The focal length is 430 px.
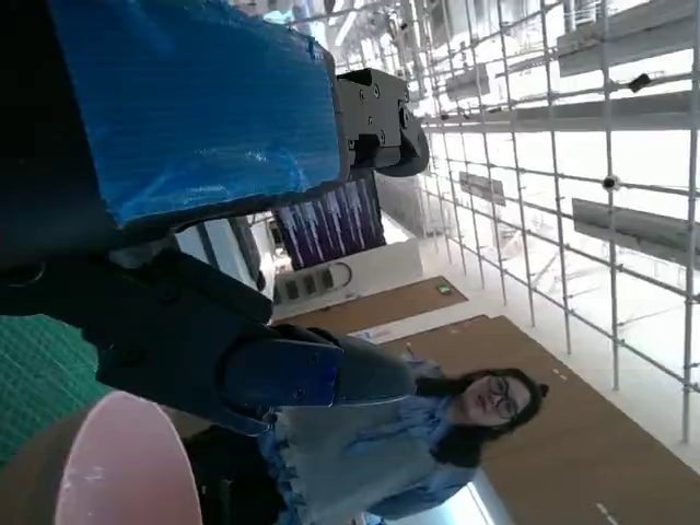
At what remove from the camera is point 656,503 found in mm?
1905

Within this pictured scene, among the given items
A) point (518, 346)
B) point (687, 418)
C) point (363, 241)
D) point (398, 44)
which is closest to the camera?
point (363, 241)

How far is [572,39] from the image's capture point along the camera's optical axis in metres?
2.857

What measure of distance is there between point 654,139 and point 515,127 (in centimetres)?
133.0

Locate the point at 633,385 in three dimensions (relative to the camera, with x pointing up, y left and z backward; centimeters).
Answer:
(-76.0, -180.4, -268.5)

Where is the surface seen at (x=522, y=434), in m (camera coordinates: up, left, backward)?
(-0.961, -0.985, -2.416)

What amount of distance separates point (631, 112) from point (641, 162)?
31.5 cm

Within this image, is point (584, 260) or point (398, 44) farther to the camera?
point (398, 44)

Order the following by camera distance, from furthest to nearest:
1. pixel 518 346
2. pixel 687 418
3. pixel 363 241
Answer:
pixel 518 346 → pixel 687 418 → pixel 363 241

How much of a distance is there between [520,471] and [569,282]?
1.898 metres

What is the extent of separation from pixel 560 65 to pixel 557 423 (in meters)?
2.419

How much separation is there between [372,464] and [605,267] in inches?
109.03

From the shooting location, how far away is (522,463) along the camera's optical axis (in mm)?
2231

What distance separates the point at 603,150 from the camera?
9.592ft

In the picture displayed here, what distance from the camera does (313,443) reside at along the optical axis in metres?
1.128

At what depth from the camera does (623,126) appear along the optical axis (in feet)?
8.776

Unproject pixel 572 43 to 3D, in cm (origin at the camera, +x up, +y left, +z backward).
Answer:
(149.8, -151.0, -286.3)

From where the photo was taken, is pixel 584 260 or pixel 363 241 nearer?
pixel 363 241

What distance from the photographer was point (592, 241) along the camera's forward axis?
10.585 ft

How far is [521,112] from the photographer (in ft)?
11.857

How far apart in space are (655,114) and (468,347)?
1.965 m

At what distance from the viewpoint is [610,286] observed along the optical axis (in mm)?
3100

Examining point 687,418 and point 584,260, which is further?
point 584,260
